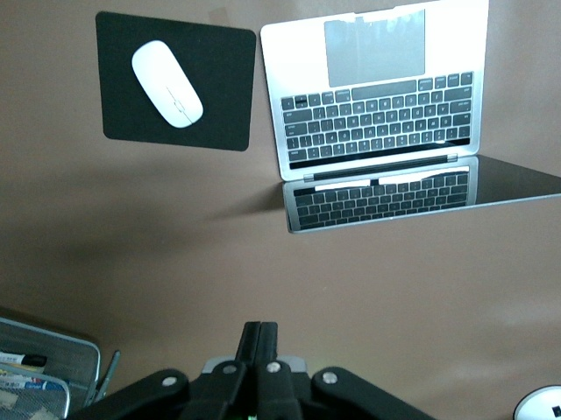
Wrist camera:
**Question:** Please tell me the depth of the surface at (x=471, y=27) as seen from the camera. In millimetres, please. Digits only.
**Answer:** 451

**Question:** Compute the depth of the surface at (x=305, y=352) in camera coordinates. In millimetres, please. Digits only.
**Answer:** 629

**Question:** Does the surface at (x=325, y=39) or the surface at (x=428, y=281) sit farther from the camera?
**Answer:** surface at (x=428, y=281)

